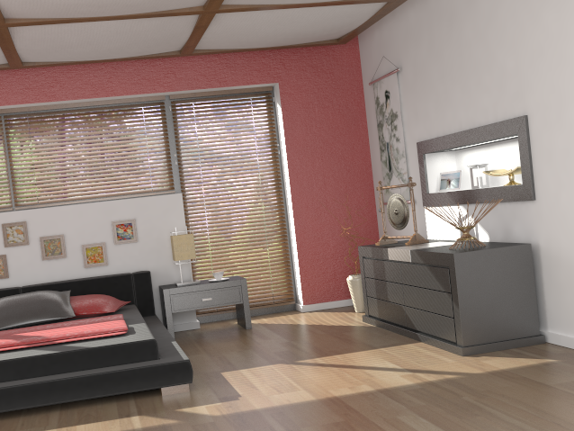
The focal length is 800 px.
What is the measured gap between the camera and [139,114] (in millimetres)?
7202

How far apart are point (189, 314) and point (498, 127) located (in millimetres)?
3173

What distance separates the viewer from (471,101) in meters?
5.51

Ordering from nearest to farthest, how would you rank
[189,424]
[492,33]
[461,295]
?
1. [189,424]
2. [461,295]
3. [492,33]

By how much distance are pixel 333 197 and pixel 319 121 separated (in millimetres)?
711

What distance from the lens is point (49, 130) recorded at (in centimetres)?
700

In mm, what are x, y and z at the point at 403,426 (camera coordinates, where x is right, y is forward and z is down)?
(499, 3433, 909)

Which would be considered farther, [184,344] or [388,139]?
[388,139]

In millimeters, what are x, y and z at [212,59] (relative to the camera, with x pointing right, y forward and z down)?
(-664, 7133, -1386)

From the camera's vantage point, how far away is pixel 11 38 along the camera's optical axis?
5.48 m

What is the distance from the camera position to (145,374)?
4434 mm

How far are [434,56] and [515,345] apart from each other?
7.54 feet

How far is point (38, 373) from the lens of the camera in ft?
14.6

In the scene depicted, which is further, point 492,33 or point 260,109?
point 260,109

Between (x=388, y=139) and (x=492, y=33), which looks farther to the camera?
(x=388, y=139)

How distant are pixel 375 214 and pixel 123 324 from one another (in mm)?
3161

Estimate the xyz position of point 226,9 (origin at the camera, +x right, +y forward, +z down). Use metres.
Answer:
(-0.41, 5.45, -1.40)

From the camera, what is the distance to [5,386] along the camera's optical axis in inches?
168

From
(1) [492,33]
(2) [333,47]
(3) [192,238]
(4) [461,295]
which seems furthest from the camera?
(2) [333,47]

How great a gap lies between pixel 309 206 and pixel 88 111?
2163 millimetres

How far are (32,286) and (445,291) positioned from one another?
343cm

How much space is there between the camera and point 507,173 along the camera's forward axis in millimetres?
5249

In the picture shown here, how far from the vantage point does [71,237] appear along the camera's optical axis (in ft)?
22.0
